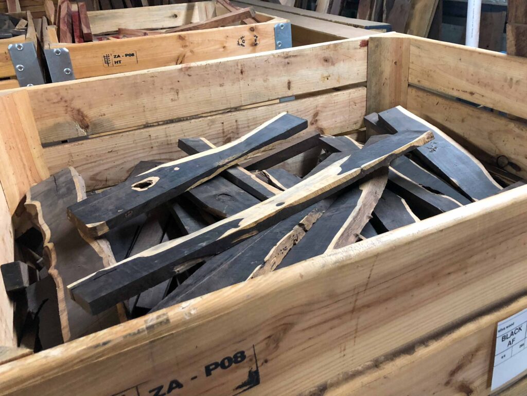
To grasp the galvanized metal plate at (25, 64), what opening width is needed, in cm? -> 8.3
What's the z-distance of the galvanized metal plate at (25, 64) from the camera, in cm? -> 214.6
